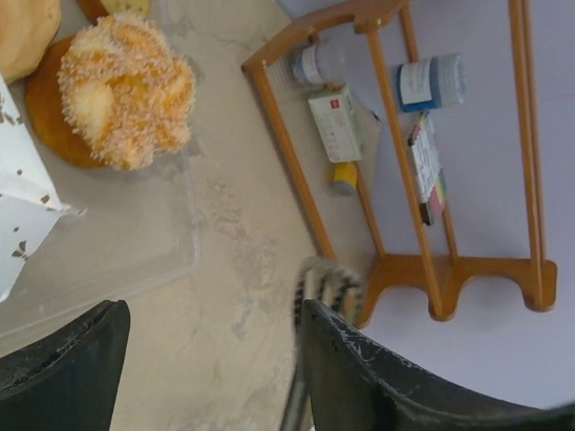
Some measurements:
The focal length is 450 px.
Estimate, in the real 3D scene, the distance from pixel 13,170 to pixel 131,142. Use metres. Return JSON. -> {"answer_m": 0.120}
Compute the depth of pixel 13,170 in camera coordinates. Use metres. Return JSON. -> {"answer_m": 0.222}
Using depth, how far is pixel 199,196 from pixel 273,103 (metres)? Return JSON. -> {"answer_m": 0.175}
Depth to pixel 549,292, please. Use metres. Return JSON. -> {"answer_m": 0.734}
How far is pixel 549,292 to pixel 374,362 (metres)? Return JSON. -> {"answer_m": 0.750}
